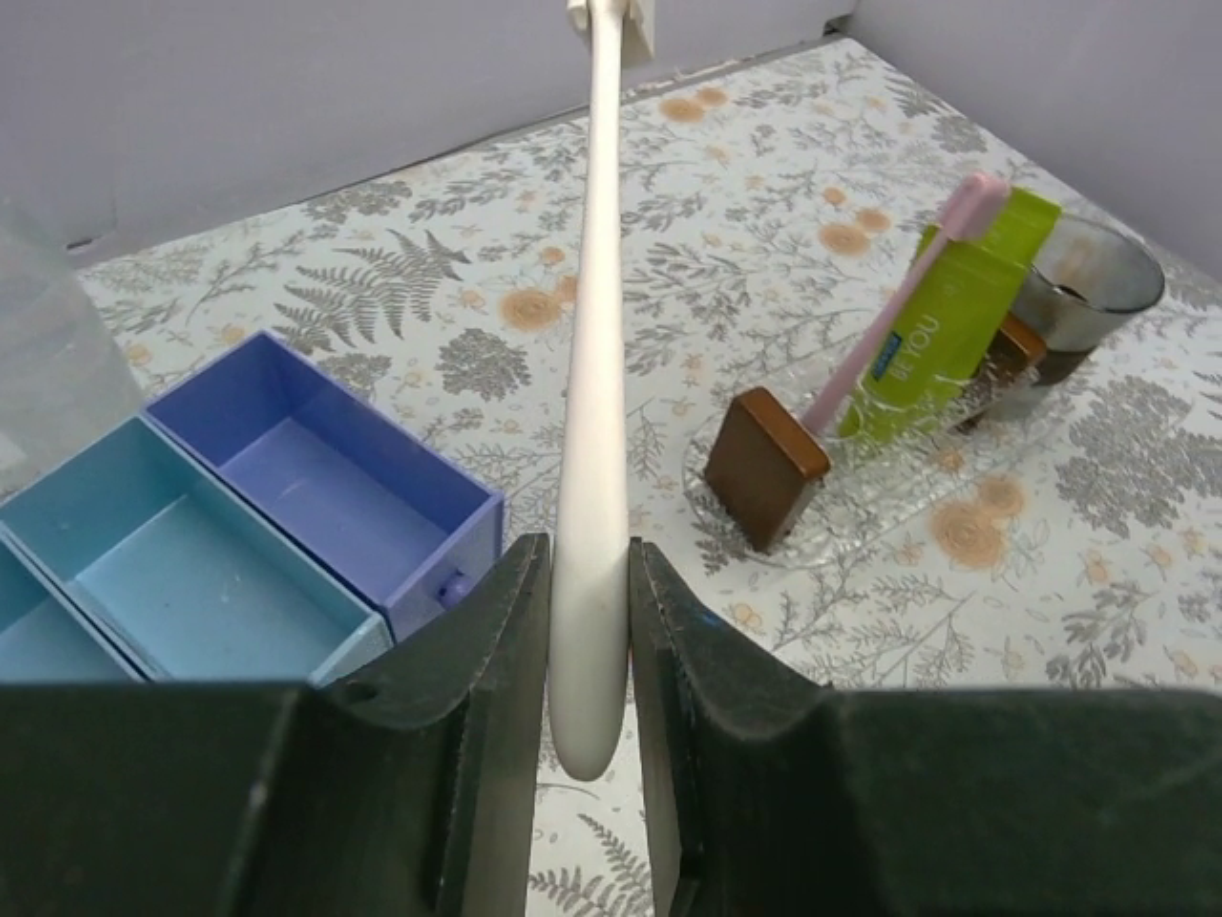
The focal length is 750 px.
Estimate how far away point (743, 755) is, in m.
0.045
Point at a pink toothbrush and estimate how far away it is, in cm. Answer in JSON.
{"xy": [969, 211], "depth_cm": 31.7}
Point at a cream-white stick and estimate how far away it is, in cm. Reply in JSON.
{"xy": [587, 654], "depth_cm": 12.8}
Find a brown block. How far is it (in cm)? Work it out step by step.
Position in the image: (766, 469)
Endpoints: (719, 428), (803, 511)
Span in the image = sqrt((803 - 719)^2 + (511 - 428)^2) = 118 px
Physical span: about 6.2 cm
Distance = focal length * physical span / span in the image = 750 * 6.2 / 118 = 39.4 cm
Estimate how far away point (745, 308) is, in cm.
53.7
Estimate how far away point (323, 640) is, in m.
0.372
